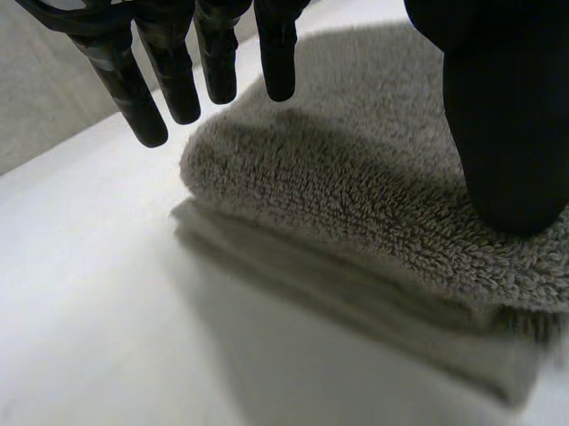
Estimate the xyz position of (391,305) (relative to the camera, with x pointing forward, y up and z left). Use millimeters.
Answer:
(143, -38, -44)

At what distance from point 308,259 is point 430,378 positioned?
0.07 meters

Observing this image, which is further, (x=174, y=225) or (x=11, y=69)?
(x=11, y=69)

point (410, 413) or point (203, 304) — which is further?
point (203, 304)

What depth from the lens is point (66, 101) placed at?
575 millimetres

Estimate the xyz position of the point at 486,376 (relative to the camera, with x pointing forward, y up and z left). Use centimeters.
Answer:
(11.5, -5.4, -6.7)

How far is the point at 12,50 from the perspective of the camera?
516mm

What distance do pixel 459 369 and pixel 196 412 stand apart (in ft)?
0.32

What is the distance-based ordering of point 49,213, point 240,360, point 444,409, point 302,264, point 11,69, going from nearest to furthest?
point 444,409 < point 240,360 < point 302,264 < point 49,213 < point 11,69

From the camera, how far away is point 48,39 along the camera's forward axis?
53.5 cm

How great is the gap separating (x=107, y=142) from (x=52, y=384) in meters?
0.38

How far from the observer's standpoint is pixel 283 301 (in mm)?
160

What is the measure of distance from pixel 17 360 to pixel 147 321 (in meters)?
0.08

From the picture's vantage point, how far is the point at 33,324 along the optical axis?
0.687 feet

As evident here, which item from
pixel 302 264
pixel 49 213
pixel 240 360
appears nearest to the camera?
pixel 240 360

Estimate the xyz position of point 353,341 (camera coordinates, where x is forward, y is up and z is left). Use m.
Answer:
(0.137, -0.050, -0.027)

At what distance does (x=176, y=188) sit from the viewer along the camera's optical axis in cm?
28.4

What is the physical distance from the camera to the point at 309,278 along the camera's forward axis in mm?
166

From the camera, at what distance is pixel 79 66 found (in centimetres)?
56.9

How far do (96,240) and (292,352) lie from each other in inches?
7.58

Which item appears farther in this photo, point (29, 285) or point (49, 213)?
point (49, 213)

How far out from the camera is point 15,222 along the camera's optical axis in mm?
353

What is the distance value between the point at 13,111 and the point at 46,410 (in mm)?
549
